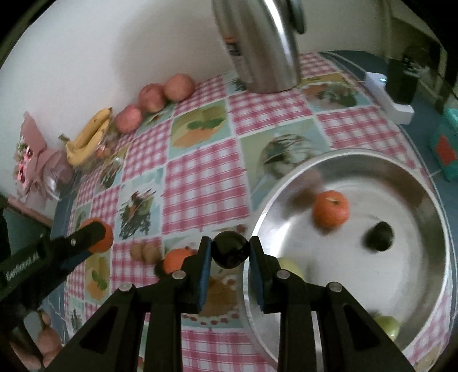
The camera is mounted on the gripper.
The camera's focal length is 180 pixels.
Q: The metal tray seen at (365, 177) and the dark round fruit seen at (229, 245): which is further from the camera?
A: metal tray
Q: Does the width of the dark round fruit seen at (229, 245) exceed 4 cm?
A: no
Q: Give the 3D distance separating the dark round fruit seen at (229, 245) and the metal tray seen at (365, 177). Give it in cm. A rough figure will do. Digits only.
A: 16
